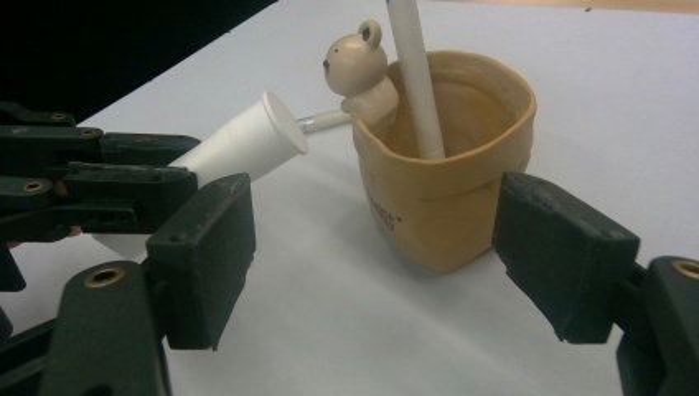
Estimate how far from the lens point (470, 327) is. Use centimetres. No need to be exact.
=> The camera is 16 cm from point (470, 327).
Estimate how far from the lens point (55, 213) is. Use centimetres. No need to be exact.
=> I'd estimate 12 cm.
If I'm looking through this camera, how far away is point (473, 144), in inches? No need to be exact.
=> Around 7 in.
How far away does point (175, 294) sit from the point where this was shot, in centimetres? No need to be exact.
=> The depth is 7 cm.
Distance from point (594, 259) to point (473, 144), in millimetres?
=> Close to 129 mm.
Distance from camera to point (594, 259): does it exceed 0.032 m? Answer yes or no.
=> Yes
